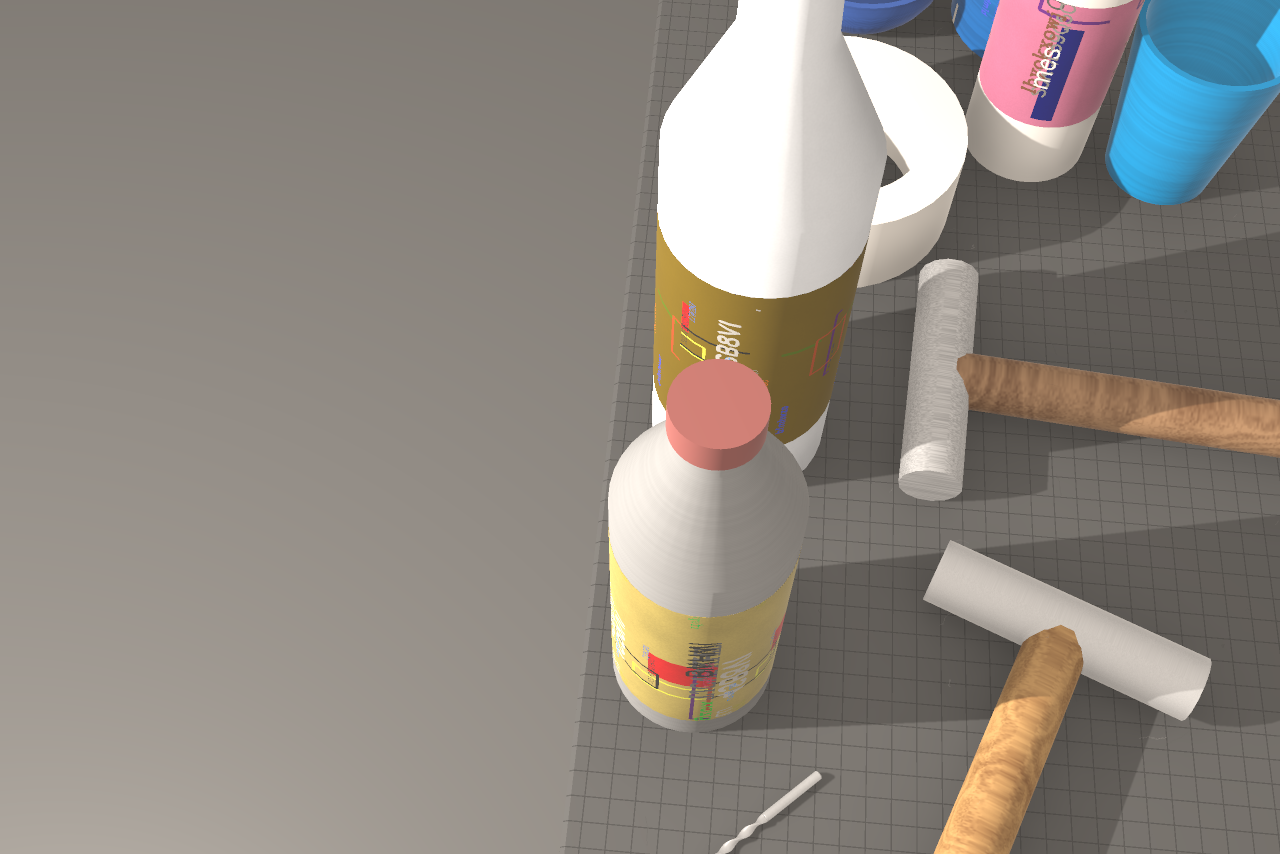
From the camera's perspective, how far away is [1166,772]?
57.2 centimetres

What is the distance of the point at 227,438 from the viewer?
5.027ft

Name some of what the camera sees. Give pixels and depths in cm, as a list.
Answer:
- hammer (1044, 684): 56.3 cm

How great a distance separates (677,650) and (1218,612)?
0.249 metres

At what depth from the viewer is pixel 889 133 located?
71.2 cm

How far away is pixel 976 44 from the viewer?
74.5 cm

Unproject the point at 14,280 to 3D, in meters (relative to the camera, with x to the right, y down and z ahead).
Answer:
(-0.699, -0.164, 1.629)

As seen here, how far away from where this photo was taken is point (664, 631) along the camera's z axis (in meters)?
0.492

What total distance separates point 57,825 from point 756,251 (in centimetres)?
111.2

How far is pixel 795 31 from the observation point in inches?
16.58

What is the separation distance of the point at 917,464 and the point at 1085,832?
0.159m

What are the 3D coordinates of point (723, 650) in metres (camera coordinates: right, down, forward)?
(0.029, 0.077, 0.501)

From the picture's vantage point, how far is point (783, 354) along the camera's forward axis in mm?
533

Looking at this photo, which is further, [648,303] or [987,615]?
[648,303]

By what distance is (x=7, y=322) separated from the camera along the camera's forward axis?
1602mm

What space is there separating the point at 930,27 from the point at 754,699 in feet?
1.265

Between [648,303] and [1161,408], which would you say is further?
[648,303]

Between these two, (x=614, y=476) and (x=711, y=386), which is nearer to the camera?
(x=711, y=386)
